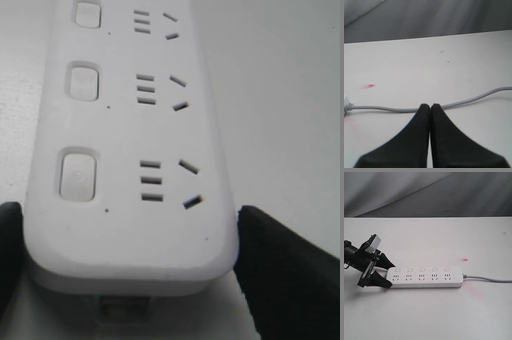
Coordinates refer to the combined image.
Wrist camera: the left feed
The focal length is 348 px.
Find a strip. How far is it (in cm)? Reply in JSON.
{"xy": [128, 241], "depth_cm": 9.1}
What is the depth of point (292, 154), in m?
0.170
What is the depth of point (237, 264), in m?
0.113
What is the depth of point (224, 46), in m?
0.201
